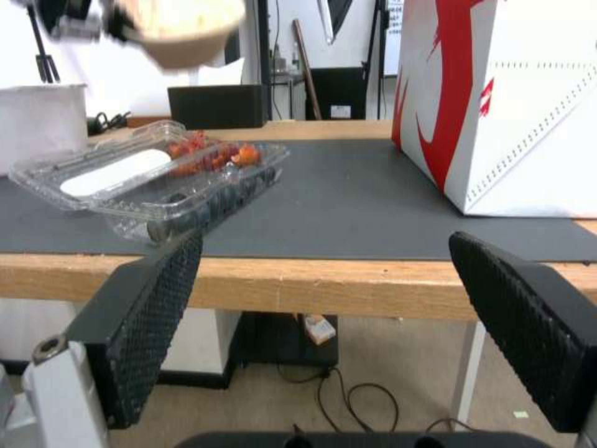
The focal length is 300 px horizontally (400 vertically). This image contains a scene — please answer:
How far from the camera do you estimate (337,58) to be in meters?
2.708

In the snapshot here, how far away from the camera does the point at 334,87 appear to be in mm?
2697

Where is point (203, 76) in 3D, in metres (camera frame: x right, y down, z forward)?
(-0.259, -0.300, 0.824)

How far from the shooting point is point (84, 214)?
373mm

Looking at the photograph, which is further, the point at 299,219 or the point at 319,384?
the point at 319,384

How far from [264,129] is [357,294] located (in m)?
0.555

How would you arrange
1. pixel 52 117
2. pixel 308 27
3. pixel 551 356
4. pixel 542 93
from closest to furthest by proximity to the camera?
pixel 551 356 < pixel 542 93 < pixel 52 117 < pixel 308 27

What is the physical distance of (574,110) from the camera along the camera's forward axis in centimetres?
27.6

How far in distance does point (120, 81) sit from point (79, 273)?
703mm

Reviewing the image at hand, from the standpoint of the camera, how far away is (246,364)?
1.269 metres

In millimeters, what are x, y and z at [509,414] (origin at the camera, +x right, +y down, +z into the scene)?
(773, 525, 1109)

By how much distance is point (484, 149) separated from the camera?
28.7 centimetres

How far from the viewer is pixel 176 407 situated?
112.5 centimetres

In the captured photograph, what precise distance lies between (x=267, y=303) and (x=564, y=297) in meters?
0.240

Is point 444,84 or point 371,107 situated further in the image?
point 371,107

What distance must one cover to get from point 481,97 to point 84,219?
0.439m

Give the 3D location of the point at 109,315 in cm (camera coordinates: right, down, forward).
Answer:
(-4.7, 1.7, 7.6)

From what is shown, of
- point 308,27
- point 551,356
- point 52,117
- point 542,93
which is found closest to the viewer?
point 551,356

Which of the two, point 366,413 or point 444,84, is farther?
point 366,413

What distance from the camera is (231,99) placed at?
2.558ft

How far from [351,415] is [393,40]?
2.135 meters

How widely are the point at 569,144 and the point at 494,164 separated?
0.068m

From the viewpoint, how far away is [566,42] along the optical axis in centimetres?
26.0
